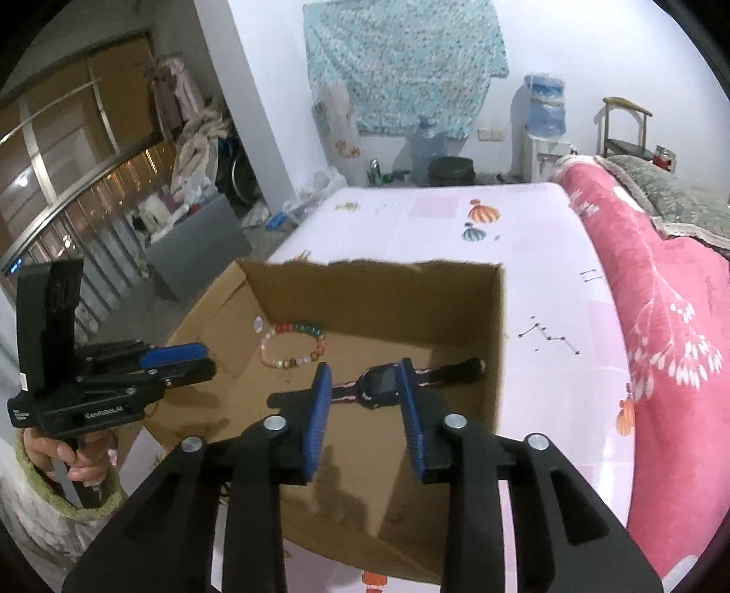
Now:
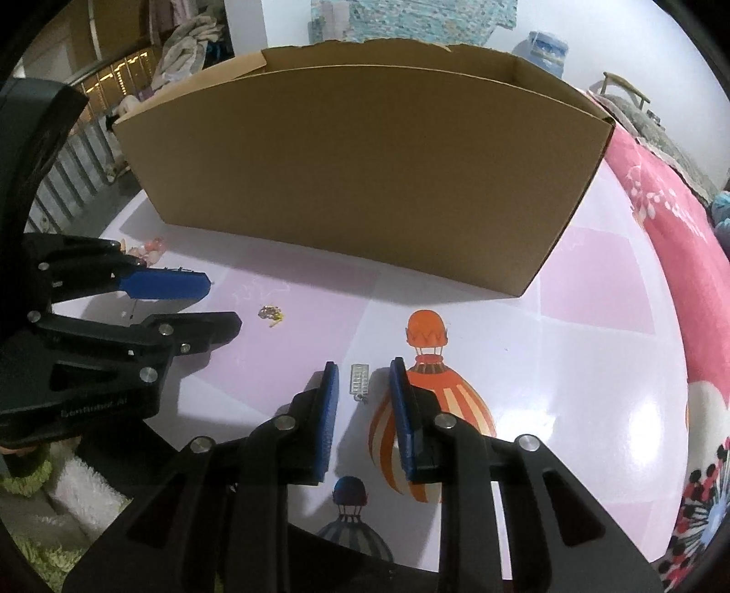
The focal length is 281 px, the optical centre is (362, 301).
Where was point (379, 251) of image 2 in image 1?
[346, 530]
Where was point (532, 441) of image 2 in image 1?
on the gripper
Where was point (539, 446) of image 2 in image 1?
on the gripper
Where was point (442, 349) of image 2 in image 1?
[383, 586]
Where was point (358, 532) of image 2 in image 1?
out of view
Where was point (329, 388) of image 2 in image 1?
on the gripper
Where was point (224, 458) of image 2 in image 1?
on the gripper
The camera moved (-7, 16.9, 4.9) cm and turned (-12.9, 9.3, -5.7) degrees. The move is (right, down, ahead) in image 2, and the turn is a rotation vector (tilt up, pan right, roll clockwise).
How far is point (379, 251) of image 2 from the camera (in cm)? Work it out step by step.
Same point in image 1: (346, 530)
Lens distortion: too large to triangulate
Depth by eye ≈ 15.5 cm
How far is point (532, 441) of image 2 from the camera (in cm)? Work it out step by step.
Same point in image 1: it moves with the camera, so can't triangulate
Depth by eye ≈ 6.5 cm
